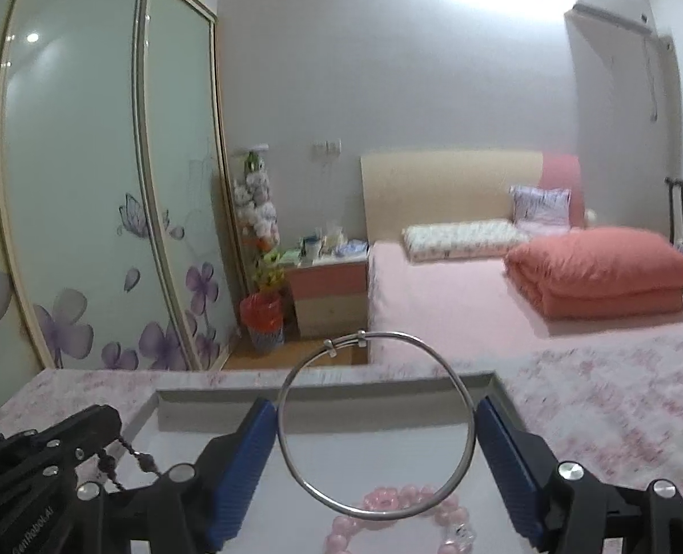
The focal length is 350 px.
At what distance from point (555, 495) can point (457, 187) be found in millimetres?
2141

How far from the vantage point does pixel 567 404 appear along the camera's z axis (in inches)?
9.70

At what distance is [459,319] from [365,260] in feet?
2.863

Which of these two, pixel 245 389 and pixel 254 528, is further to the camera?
pixel 245 389

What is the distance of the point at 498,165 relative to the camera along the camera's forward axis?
194.4cm

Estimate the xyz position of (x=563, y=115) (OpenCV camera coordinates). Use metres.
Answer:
(1.447, -1.153, 1.850)

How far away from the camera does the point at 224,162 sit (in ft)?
6.911

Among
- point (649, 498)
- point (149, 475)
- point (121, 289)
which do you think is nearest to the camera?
point (649, 498)

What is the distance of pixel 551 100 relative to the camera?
183.3 centimetres

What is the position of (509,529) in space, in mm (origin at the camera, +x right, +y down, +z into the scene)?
(98, 150, 151)

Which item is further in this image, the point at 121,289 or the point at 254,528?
the point at 121,289

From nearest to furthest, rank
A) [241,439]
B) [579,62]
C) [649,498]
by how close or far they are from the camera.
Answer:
[649,498]
[241,439]
[579,62]

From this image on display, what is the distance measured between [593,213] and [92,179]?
2.802 m

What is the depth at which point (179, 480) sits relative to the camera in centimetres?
6.7

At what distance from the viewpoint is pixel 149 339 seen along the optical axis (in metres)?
1.315

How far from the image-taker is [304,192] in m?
2.176

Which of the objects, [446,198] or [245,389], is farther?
[446,198]

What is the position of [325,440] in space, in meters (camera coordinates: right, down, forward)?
(-0.015, 0.131, 0.261)

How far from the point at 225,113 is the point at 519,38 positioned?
2.017 m

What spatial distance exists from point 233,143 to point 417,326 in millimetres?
1737

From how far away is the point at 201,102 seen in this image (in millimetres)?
1830

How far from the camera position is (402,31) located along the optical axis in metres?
1.829

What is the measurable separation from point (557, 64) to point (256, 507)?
2.724 metres
